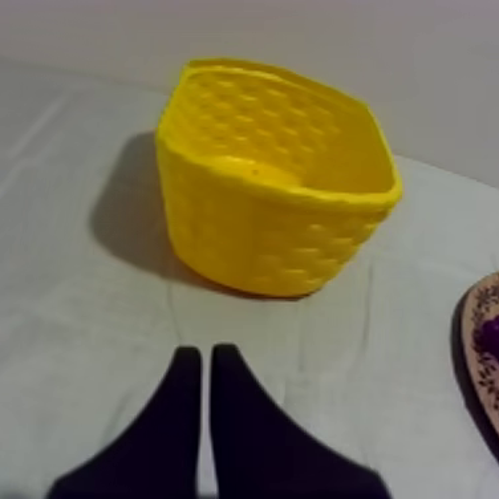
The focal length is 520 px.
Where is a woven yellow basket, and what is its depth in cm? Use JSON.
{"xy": [258, 149], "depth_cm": 56.0}
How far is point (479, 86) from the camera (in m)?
0.618
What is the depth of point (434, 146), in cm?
68.3
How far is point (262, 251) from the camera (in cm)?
36.7
